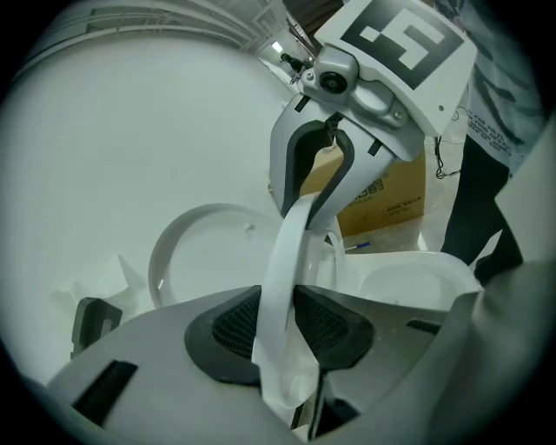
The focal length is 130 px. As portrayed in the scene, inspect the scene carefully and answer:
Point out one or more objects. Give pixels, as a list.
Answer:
- seat ring [292,243]

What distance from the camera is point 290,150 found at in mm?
106

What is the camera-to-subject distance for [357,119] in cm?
7.3

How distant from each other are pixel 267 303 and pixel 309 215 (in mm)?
83

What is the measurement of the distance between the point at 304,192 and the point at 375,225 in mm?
556

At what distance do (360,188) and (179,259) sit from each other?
324 mm

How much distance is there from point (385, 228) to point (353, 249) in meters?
0.275

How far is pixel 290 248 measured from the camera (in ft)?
0.342

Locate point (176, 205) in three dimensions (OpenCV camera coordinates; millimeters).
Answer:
(-340, -55, 375)

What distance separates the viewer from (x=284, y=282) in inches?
3.55

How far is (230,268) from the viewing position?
11.56 inches

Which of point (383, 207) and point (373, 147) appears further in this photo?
point (383, 207)

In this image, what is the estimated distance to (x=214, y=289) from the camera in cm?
25.4

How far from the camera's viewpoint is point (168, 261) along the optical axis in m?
0.215

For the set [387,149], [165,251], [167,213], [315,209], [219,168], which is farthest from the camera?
[219,168]

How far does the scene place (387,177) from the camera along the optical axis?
1.618ft

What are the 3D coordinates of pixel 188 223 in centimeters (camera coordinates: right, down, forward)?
(-20.2, 0.4, 26.3)

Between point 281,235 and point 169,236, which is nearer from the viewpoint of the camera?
point 281,235
